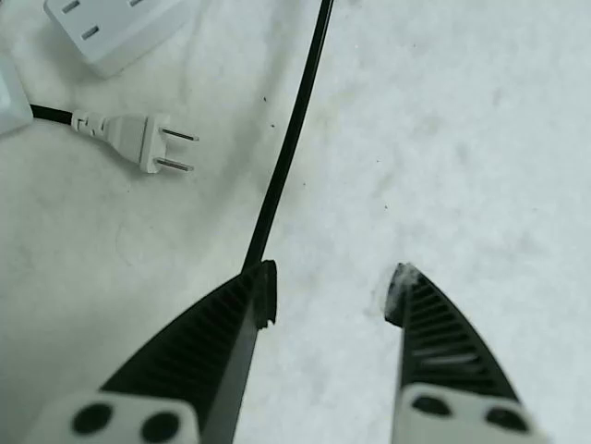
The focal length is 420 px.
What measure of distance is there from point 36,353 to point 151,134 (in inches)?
4.22

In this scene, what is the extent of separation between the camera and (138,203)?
0.183 meters

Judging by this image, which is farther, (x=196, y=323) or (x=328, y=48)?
(x=328, y=48)

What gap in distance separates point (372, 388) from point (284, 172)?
10.3 centimetres

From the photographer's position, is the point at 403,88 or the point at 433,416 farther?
the point at 403,88

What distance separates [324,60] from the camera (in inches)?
7.23

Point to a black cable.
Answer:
[286,148]

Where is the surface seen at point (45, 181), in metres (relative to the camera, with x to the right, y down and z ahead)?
(-0.105, -0.015, 0.181)

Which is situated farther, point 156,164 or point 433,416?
point 156,164

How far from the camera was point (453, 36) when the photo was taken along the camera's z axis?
0.185 metres

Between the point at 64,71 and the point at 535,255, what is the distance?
0.724ft

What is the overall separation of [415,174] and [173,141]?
107 mm

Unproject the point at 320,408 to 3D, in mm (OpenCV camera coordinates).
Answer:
(14, 85, 186)

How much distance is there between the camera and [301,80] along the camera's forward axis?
18.0cm

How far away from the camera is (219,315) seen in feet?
0.343

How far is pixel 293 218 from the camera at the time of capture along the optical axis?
184 millimetres

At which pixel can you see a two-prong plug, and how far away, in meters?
(142, 141), 0.179 meters

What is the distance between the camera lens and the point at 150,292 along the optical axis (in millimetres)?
183

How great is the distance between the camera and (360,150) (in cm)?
18.5
